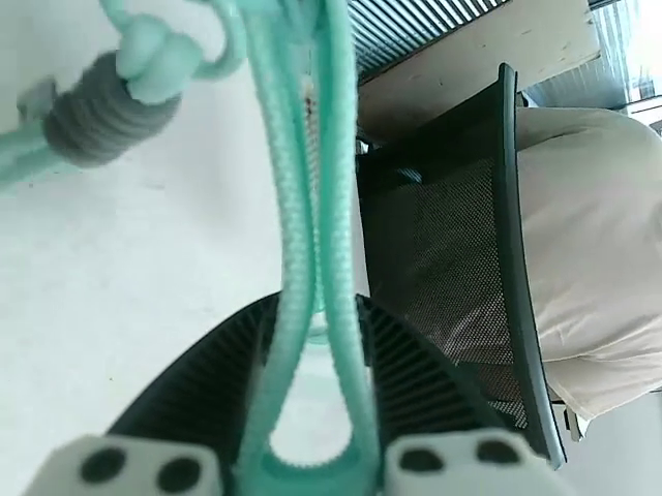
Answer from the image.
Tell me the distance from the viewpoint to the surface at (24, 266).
About 291 millimeters
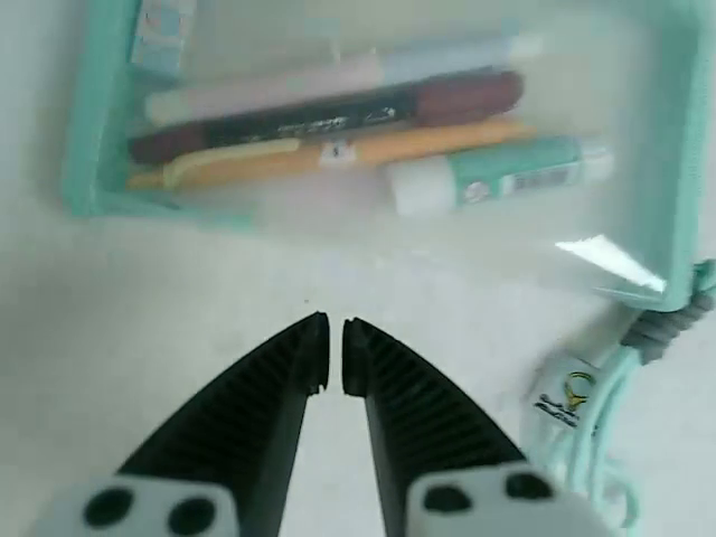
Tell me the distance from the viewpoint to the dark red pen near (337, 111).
About 188 millimeters
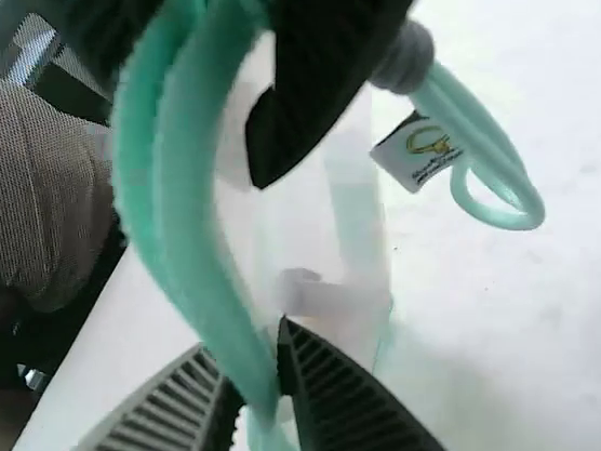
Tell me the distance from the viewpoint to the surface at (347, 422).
About 92 millimeters
